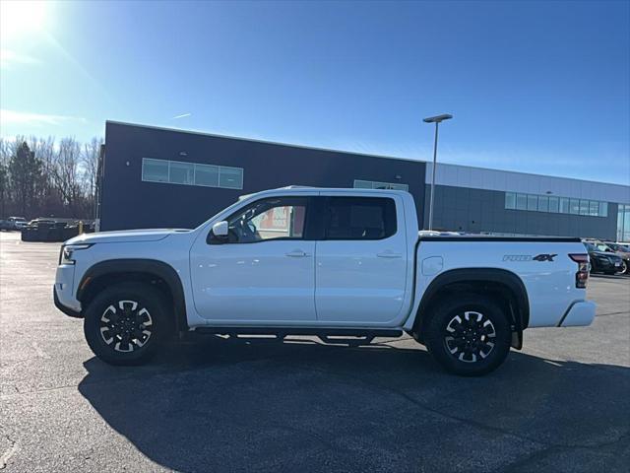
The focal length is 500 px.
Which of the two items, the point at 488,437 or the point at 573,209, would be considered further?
the point at 573,209

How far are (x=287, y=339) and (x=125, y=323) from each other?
7.77ft

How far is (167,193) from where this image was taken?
94.6ft

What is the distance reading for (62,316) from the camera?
8109 mm

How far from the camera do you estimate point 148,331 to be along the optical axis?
5.46 meters

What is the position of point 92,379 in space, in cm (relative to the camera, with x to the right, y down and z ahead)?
(-226, 145, 504)

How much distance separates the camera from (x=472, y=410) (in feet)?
15.0

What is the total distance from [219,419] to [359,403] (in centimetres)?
132

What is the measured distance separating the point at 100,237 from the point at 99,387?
1645 millimetres

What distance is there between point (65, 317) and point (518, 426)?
6.90 metres

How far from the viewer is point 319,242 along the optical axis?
544cm

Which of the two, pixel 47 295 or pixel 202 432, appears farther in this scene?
pixel 47 295

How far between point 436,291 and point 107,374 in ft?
11.9

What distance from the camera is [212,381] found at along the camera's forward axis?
16.8 feet

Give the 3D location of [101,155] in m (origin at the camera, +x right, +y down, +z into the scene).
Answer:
(-14.69, -5.60, 34.34)

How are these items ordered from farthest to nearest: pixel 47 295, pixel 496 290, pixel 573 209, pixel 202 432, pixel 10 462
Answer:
pixel 573 209, pixel 47 295, pixel 496 290, pixel 202 432, pixel 10 462

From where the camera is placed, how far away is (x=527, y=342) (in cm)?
757

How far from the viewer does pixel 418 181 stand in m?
37.2

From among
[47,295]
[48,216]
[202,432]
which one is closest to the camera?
[202,432]

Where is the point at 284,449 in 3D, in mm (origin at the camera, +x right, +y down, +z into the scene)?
(-219, 1555, 3637)

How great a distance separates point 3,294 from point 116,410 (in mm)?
7692

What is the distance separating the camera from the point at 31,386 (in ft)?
15.6
